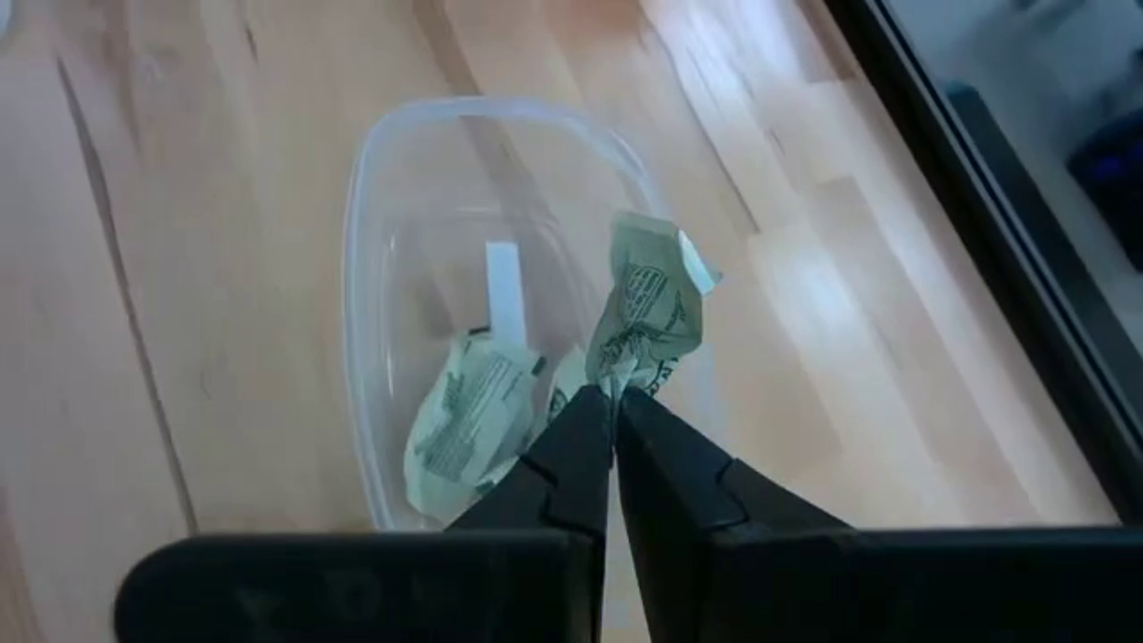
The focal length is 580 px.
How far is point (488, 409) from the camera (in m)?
0.184
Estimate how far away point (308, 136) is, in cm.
20.0
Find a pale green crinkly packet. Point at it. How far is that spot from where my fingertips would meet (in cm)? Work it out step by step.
Where the fingertips would meet: at (626, 417), depth ≈ 10.9 cm
Pale green crinkly packet: at (649, 331), depth ≈ 11.4 cm
Ahead = object depth − fingertip depth = 11.4 − 10.9 = 0.5 cm
Right of the fingertips ≈ 0.5 cm
Down from the fingertips ≈ -1.6 cm
Total distance = √(ahead² + right² + down²) = √(0.5² + 0.5² + (-1.6)²) = 1.7 cm
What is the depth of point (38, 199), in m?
0.165
